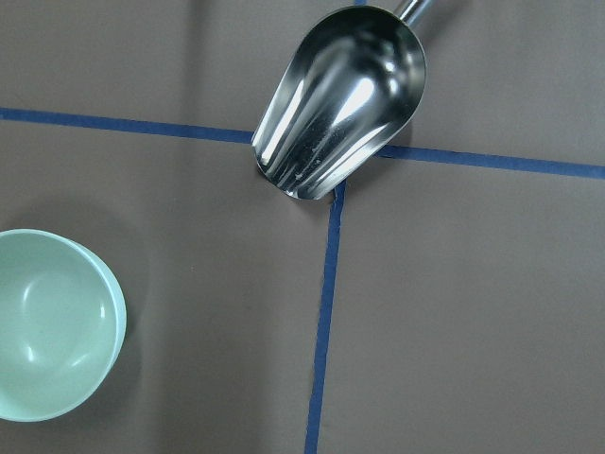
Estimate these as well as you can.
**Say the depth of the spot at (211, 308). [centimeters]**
35.9 centimeters

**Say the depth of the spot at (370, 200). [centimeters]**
35.3 centimeters

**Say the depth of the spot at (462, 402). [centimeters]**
34.9 centimeters

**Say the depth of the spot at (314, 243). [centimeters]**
35.5 centimeters

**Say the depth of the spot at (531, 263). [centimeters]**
34.7 centimeters

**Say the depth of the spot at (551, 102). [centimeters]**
34.6 centimeters

